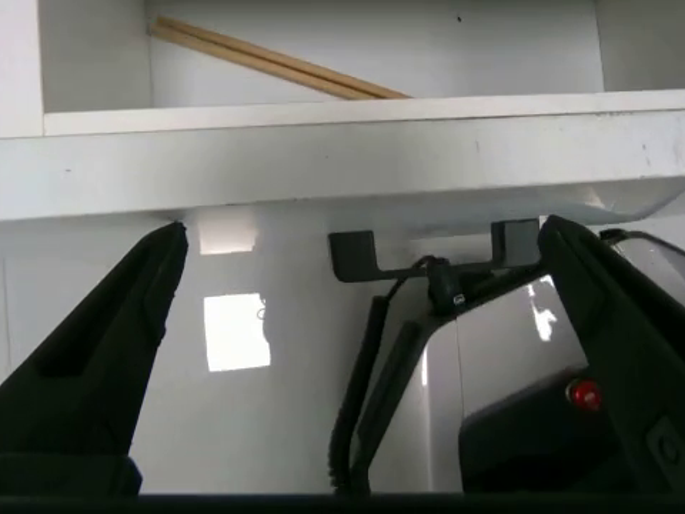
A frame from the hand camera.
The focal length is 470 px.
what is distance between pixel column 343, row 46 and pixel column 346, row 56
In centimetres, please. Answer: The distance is about 0.6cm.
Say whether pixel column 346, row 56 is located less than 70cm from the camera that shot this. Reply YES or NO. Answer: YES
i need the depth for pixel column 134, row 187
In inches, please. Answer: About 4.6in from the camera.
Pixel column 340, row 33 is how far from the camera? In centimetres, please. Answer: That's 28.8cm.
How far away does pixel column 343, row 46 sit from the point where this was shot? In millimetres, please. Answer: 289mm, roughly.
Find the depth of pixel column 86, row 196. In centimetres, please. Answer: 12.0cm.
